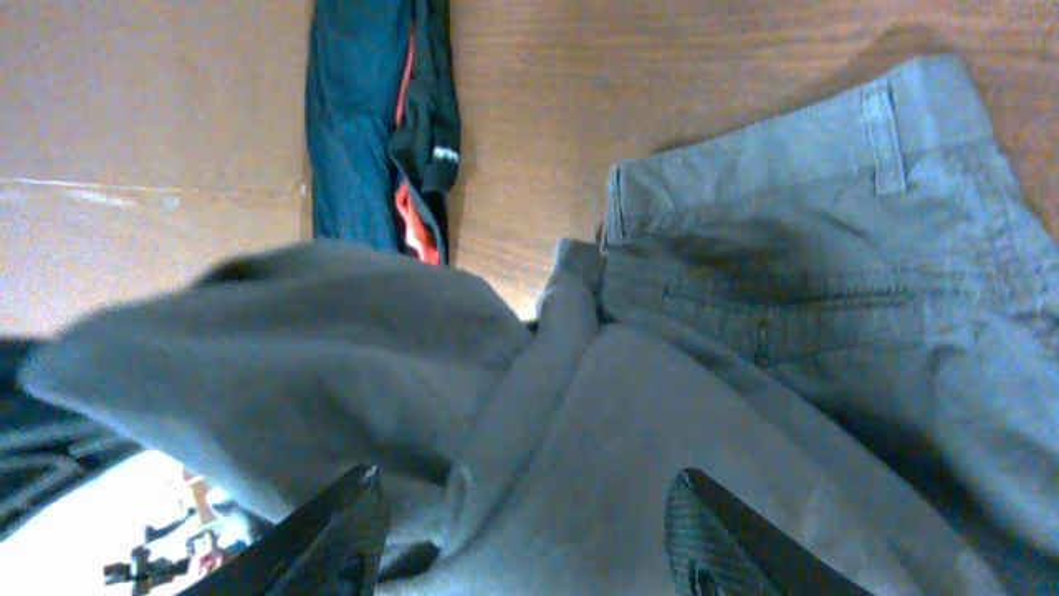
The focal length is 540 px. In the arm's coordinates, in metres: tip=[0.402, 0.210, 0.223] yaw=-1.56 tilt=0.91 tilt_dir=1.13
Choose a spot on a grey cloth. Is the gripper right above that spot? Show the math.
Grey cloth: pixel (796, 345)
Where the gripper would land: (896, 355)
Gap right in the image: about -0.044 m
Gap up in the image: about -0.001 m
Image right, in the arm's axes = (cos(yaw), sin(yaw)) = (cos(-1.56), sin(-1.56)) = (0.011, -1.000)
Image up, in the arm's axes = (-sin(yaw), cos(yaw)) = (1.000, 0.011)
Move = gap right * image right + gap up * image up = -0.044 * (0.011, -1.000) + (-0.001) * (1.000, 0.011) = (-0.001, 0.044) m
Target = tip + move = (0.402, 0.210) + (-0.001, 0.044) = (0.401, 0.254) m
Length of the move = sqrt((-0.001)^2 + 0.044^2) = 0.044 m
Lined up (within 0.02 m)? 0.044 >= 0.02, so no
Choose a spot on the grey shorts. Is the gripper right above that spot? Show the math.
Grey shorts: pixel (829, 234)
Where the gripper would land: (896, 355)
Gap right in the image: about -0.032 m
Gap up in the image: about 0.054 m
Image right, in the arm's axes = (cos(yaw), sin(yaw)) = (cos(-1.56), sin(-1.56)) = (0.011, -1.000)
Image up, in the arm's axes = (-sin(yaw), cos(yaw)) = (1.000, 0.011)
Move = gap right * image right + gap up * image up = -0.032 * (0.011, -1.000) + 0.054 * (1.000, 0.011) = (0.054, 0.033) m
Target = tip + move = (0.402, 0.210) + (0.054, 0.033) = (0.456, 0.243) m
Length of the move = sqrt(0.054^2 + 0.033^2) = 0.063 m
Lined up (within 0.02 m)? 0.063 >= 0.02, so no
